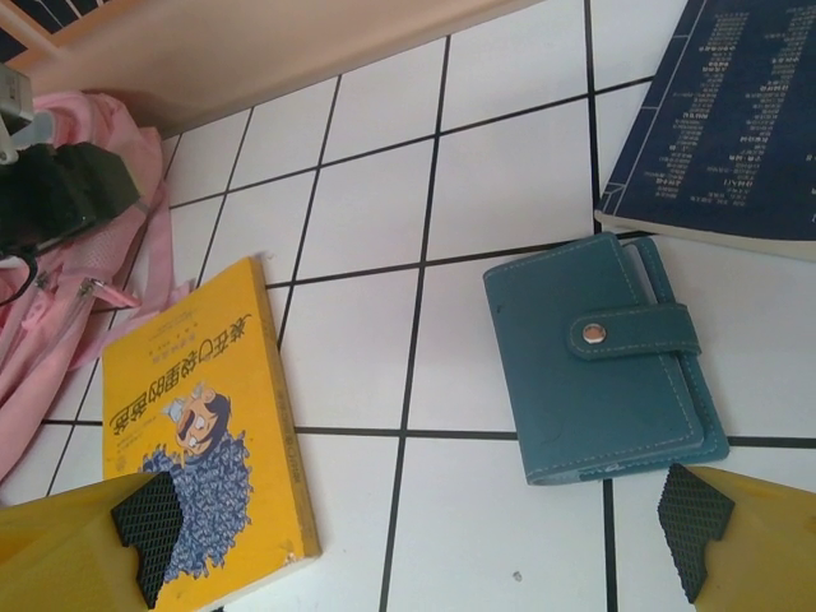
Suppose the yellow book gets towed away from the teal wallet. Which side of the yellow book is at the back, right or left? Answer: right
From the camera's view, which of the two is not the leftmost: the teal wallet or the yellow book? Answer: the teal wallet
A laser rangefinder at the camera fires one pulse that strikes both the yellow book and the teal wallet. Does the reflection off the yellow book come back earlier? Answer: no
